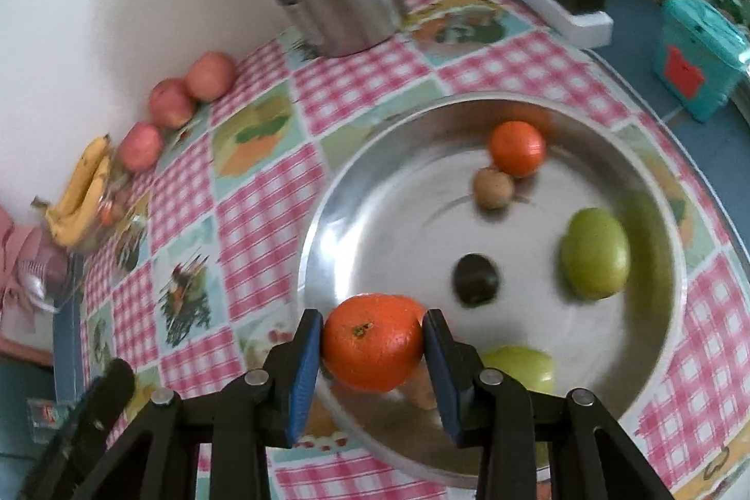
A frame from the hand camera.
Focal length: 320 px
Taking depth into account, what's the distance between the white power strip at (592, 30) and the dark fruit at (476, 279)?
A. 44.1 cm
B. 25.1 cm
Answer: B
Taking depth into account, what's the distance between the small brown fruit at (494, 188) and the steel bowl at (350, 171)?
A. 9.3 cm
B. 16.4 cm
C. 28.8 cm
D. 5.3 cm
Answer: A
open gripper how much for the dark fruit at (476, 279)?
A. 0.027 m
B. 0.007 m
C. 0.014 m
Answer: A
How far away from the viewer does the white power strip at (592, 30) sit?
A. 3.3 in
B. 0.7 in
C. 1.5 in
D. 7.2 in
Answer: D
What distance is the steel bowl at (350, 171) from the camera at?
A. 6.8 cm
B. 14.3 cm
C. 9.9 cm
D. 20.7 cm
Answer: D
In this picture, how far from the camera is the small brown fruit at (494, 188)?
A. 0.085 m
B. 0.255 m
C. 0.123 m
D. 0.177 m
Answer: D
